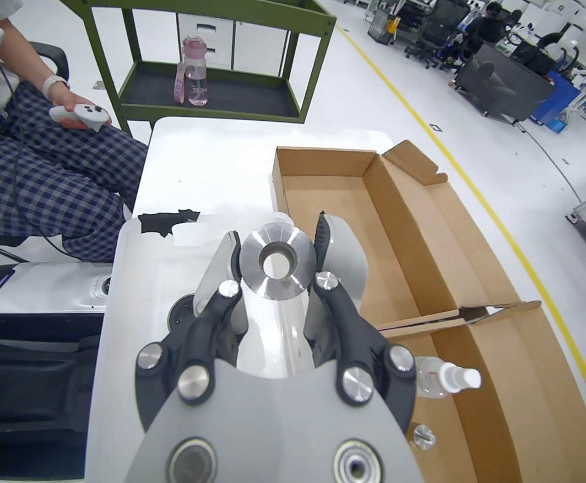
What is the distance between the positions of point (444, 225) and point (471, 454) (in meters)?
0.394

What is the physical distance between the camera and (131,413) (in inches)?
9.07

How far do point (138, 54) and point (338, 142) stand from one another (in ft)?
3.111

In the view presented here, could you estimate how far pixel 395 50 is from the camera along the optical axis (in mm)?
3504

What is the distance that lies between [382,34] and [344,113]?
3.141 metres

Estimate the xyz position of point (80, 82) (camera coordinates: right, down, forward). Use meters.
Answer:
(-1.536, -1.151, 1.525)

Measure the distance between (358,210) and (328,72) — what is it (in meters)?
2.602

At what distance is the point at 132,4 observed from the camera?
0.488m

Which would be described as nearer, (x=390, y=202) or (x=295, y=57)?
(x=390, y=202)

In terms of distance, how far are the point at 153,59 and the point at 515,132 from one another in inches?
180.31

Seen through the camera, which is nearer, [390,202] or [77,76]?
[390,202]

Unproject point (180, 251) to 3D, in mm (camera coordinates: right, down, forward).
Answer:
(-151, 27, 317)

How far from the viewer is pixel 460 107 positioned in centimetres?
271.3

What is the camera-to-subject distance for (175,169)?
0.421m

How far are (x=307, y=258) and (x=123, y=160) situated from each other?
0.622 m

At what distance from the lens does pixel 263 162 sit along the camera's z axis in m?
0.468

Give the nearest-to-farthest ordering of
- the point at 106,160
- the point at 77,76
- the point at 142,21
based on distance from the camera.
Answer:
the point at 106,160 < the point at 77,76 < the point at 142,21

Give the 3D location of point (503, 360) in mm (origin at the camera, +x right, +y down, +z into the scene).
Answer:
(311, 180, 277)

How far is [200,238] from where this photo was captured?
293 millimetres

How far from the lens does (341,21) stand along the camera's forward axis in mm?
3843

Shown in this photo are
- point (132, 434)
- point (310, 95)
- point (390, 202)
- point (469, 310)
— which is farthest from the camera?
point (310, 95)

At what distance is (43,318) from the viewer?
446 millimetres

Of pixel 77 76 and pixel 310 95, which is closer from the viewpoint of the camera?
pixel 310 95
